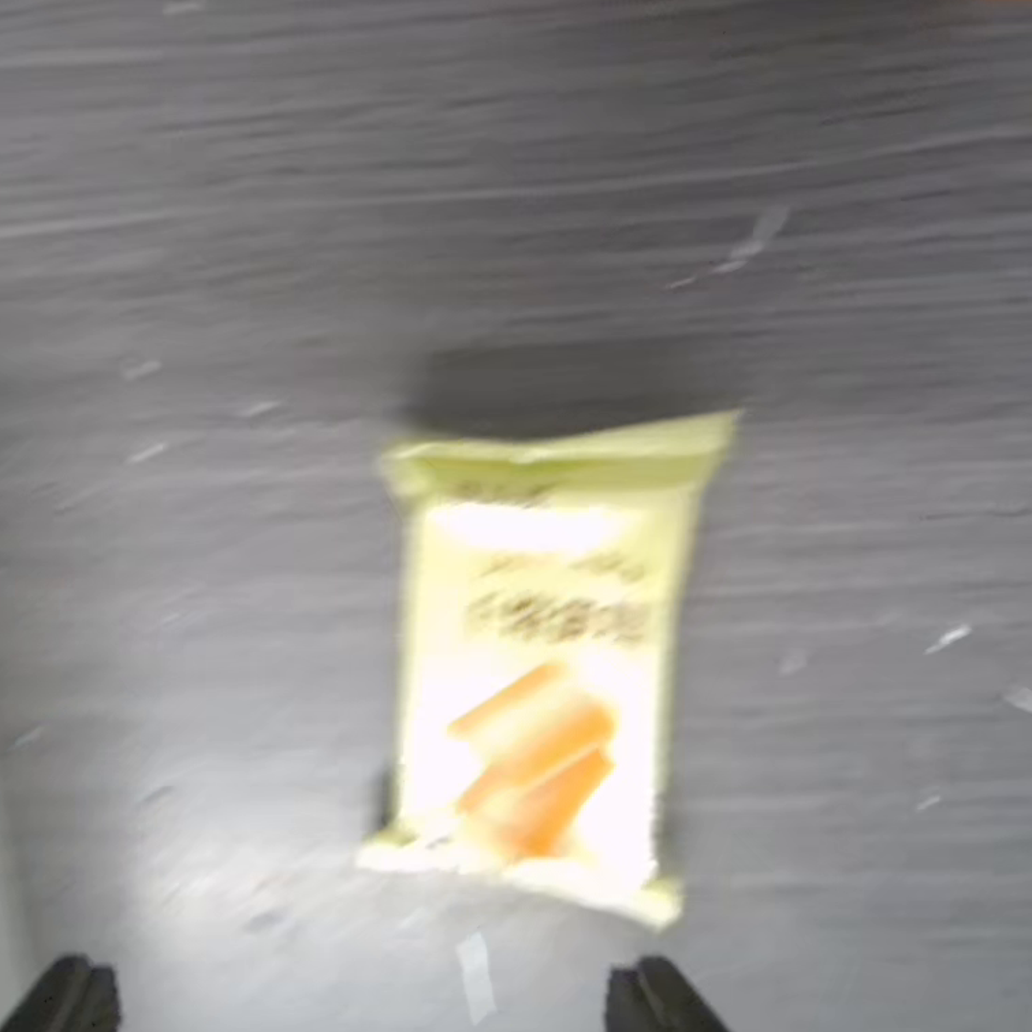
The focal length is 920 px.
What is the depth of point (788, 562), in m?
0.160
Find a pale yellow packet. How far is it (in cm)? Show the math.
Position in the image: (548, 528)
Edge pixels: (508, 881), (559, 438)
Size in the image = sqrt((559 - 508)**2 + (881 - 438)**2) = 446 px
Actual size ~ 7.2 cm
Depth = focal length * actual size / size in the image = 920 * 7.2 / 446 = 14.9 cm
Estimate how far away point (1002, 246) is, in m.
0.148
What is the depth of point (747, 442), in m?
0.157
